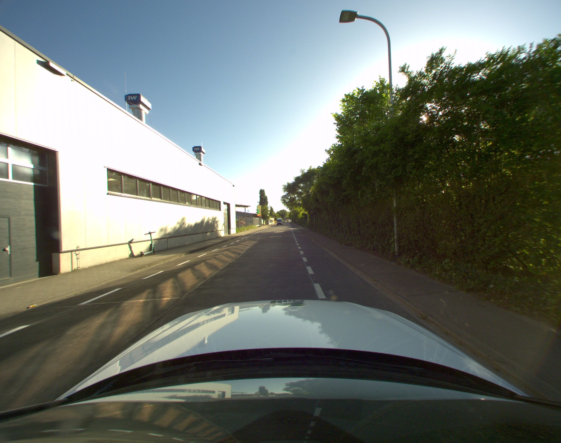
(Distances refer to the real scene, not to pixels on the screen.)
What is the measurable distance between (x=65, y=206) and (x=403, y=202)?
11.7 m

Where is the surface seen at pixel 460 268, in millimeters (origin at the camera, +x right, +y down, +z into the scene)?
(3965, 1064, 4735)

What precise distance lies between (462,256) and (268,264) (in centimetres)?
515

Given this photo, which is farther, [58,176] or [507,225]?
[58,176]

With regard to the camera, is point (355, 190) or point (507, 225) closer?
point (507, 225)

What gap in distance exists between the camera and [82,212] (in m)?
8.15

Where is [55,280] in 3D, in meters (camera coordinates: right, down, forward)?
(-7.20, 1.87, 6.61)

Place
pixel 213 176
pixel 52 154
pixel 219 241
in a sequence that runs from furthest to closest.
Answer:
pixel 213 176, pixel 219 241, pixel 52 154

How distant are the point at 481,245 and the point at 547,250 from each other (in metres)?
0.90

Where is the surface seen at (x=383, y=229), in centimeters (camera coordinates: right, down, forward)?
(395, 35, 837)

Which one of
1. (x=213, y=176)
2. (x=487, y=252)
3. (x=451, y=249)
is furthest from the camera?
(x=213, y=176)

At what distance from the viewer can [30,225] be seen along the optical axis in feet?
22.1

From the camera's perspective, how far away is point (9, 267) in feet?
20.3

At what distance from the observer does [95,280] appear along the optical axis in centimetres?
672

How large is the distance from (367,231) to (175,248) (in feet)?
37.7

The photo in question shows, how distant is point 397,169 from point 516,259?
3146mm

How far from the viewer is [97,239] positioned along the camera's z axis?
8851 mm

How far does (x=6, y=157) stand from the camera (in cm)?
759

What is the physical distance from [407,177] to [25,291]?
36.3 ft

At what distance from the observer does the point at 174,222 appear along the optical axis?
48.3ft

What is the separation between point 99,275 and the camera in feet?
24.0

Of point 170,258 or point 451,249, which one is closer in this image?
point 451,249

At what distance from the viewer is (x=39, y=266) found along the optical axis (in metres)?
6.96
